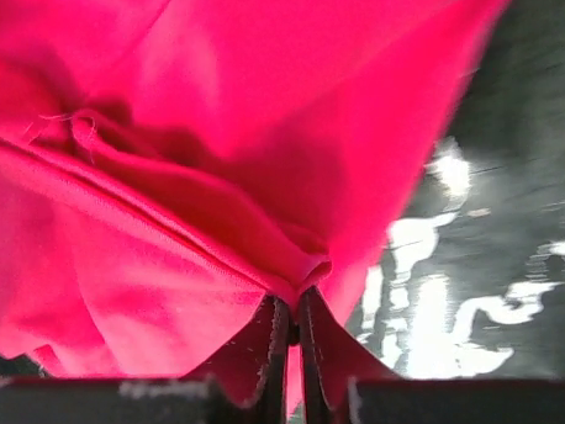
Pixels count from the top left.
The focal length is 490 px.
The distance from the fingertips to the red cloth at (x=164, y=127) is 6 centimeters.
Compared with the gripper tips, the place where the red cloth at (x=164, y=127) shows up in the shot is higher.
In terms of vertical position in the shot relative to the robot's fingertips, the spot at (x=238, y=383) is further down.
